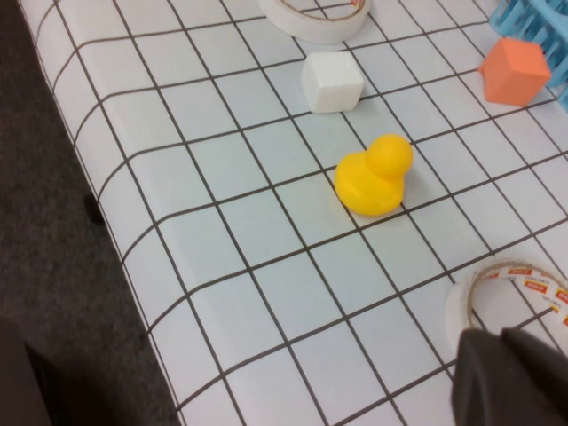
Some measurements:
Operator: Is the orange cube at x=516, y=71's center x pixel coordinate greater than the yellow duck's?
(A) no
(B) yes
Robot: B
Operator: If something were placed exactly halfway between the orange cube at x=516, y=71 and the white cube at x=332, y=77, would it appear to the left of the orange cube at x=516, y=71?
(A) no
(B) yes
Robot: B
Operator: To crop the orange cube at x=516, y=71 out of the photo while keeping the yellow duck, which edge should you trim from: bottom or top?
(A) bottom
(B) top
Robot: B
